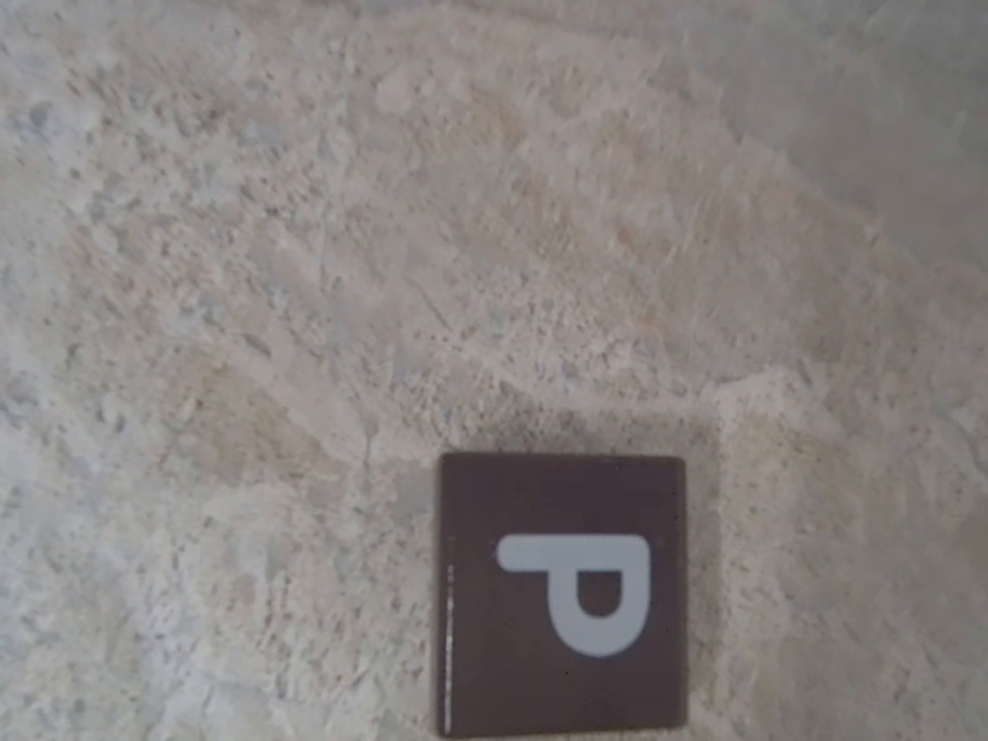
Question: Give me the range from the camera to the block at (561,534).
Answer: 10.0 centimetres

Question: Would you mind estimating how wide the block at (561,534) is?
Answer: 3.0 centimetres

